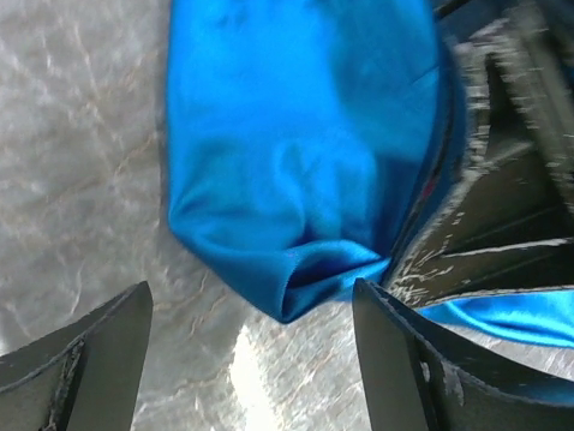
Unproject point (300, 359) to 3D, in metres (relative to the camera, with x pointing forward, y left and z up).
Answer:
(0.192, -0.006, -0.059)

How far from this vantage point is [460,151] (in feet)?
0.457

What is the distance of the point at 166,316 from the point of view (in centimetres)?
16.9

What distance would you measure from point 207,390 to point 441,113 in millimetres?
129

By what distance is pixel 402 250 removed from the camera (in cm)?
18.0

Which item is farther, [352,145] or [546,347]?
[546,347]

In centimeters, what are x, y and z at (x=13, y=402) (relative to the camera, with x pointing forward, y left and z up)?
(6.3, 3.9, -2.7)

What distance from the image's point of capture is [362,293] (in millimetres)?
141

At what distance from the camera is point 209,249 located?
167mm

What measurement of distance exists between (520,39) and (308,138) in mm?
94

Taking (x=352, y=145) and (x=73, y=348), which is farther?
(x=352, y=145)

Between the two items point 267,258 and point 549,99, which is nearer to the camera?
point 549,99

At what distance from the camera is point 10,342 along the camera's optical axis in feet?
0.478

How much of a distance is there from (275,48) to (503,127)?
99 mm

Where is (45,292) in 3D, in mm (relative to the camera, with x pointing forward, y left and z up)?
(151, 81, -26)

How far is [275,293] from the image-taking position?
159mm

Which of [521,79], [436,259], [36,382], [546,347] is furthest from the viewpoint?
[546,347]

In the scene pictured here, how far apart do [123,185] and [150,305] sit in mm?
46

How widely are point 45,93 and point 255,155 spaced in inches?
3.02

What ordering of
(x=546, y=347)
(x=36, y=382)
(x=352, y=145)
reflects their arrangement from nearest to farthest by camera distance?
(x=36, y=382) < (x=352, y=145) < (x=546, y=347)

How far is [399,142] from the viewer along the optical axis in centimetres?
20.8

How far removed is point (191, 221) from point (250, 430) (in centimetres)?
8.5

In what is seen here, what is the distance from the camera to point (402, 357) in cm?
9.9
